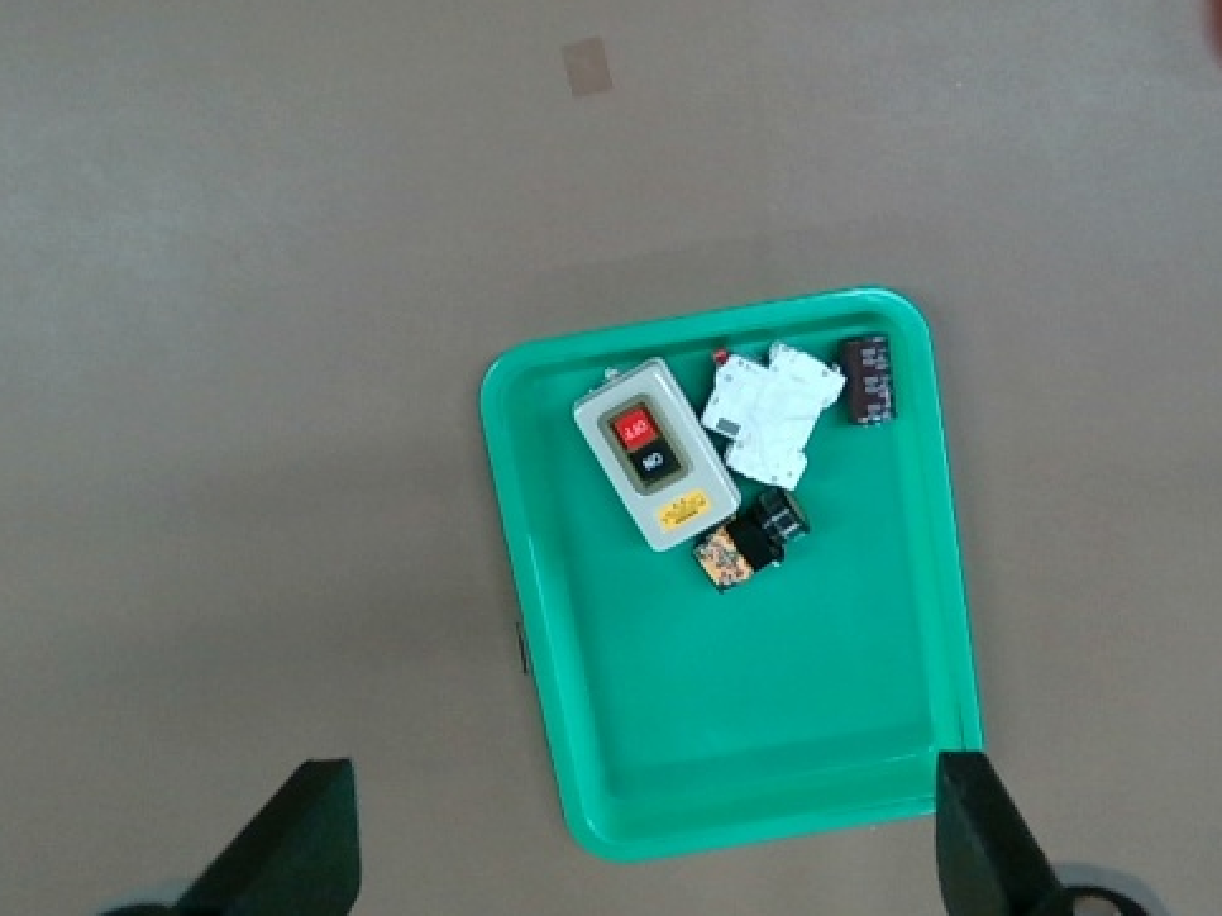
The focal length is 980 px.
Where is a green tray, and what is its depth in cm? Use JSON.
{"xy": [793, 702], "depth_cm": 62.4}
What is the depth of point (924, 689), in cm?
62.2
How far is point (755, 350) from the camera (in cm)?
57.9
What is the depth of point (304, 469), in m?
0.597
